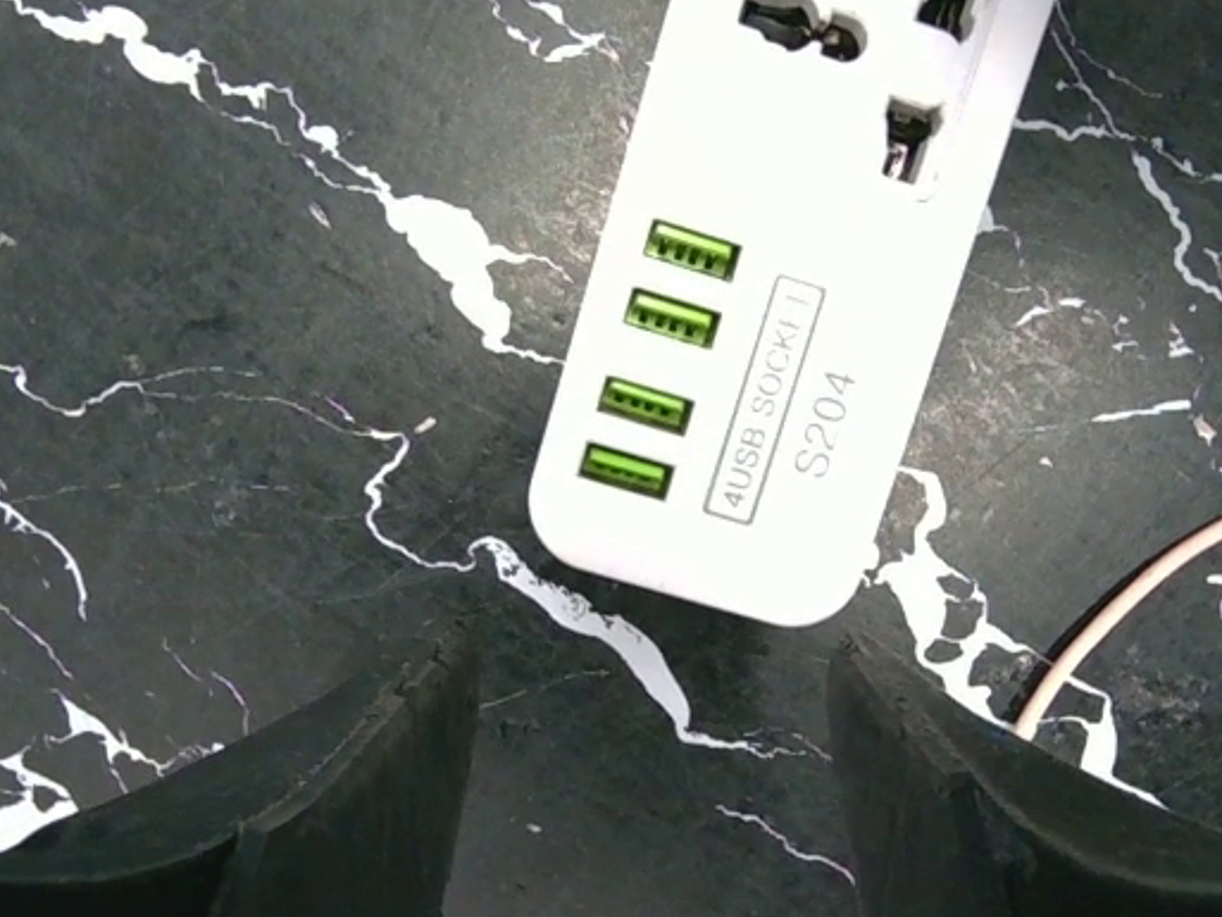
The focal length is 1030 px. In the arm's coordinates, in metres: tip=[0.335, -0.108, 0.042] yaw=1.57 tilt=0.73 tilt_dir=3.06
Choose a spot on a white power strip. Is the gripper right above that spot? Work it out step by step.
White power strip: at (842, 65)
Spot straight below the gripper: (640, 606)
Gap right in the image ≈ 0.026 m
Gap up in the image ≈ 0.079 m
Image right, in the arm's axes = (cos(yaw), sin(yaw)) = (cos(1.57), sin(1.57)) = (0.001, 1.000)
Image up, in the arm's axes = (-sin(yaw), cos(yaw)) = (-1.000, 0.001)
Move = gap right × image right + gap up × image up = 0.026 × (0.001, 1.000) + 0.079 × (-1.000, 0.001) = (-0.079, 0.026) m
New position = tip + move = (0.335, -0.108) + (-0.079, 0.026) = (0.256, -0.082) m
Distance to move = √((-0.079)² + 0.026²) = 0.083 m
Lined up (within 0.02 m)? 0.083 ≥ 0.02, so no
